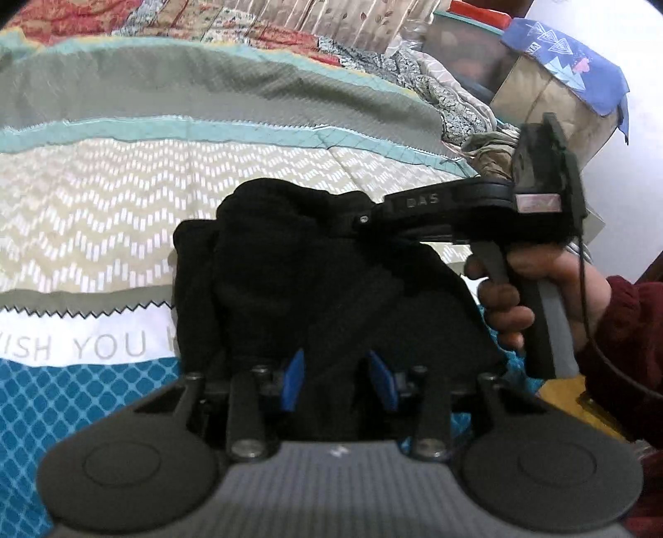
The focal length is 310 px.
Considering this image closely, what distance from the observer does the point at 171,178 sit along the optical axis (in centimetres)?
27.8

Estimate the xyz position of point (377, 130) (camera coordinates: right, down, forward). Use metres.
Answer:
(0.084, -0.339, 0.621)

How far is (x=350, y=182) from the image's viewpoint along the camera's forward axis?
40.1cm

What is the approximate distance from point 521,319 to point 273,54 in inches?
27.55

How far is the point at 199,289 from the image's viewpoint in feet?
0.537

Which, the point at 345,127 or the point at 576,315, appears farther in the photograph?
the point at 345,127

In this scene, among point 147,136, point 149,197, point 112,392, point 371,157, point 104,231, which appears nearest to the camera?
point 112,392

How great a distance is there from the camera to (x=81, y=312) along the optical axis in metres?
0.151

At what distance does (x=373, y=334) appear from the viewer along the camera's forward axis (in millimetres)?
161

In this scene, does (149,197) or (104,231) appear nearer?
(104,231)

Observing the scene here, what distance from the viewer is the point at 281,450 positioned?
59 mm

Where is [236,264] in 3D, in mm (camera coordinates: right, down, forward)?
(-50, -9, 146)

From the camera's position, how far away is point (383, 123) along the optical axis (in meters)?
0.672

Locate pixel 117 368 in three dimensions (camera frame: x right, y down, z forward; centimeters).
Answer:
(-13.0, 5.0, 14.2)

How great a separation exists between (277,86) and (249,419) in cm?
65.4

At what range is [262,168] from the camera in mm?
362

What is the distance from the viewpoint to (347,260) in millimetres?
176

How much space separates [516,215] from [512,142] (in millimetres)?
678

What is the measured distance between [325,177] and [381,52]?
1241 mm

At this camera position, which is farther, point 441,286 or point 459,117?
point 459,117

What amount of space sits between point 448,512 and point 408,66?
4.462ft

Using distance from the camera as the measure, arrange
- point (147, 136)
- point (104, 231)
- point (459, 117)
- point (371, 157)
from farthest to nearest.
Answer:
1. point (459, 117)
2. point (371, 157)
3. point (147, 136)
4. point (104, 231)

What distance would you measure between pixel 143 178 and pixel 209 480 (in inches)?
12.53
